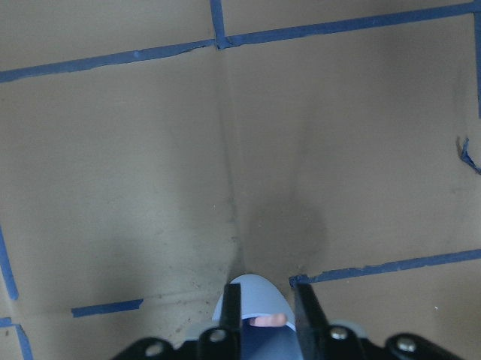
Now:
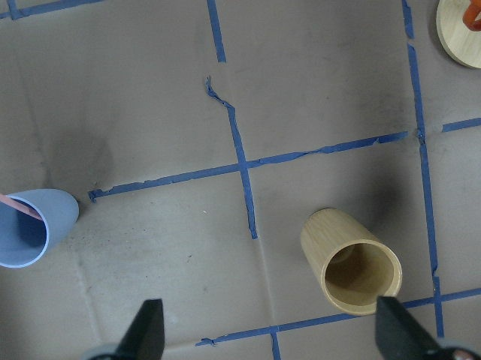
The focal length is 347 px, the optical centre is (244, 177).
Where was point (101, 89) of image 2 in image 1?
[324, 147]
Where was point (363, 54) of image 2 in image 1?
out of view
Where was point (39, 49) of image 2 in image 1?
[249, 91]
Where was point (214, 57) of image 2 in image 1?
[475, 112]
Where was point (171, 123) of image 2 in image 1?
[409, 194]
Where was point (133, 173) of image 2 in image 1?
[351, 256]
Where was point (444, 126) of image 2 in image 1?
out of view
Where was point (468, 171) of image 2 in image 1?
out of view
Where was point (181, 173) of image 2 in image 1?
[413, 258]
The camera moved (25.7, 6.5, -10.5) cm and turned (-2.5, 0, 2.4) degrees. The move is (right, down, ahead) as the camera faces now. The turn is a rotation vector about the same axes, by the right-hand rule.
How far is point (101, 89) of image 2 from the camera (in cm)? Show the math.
In image 1: (324, 147)
Lens distortion: small
With the camera's turn undone = (324, 147) rotated by (2.5, 0, -2.4) degrees = (323, 128)
Disparity in x = 323 - 101 = 222 px
Pixels from centre = 323 - 244 = 79 px
Depth = (focal length × move right - pixels from centre × move ahead) / disparity = (347 × 25.7 - 79 × (-10.5)) / 222 = (8917.9 - (-829.5)) / 222 = 9747.4 / 222 = 43.9 cm
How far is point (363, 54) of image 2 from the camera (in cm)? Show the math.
In image 1: out of view, so can't triangulate
Depth ≈ 43.8 cm
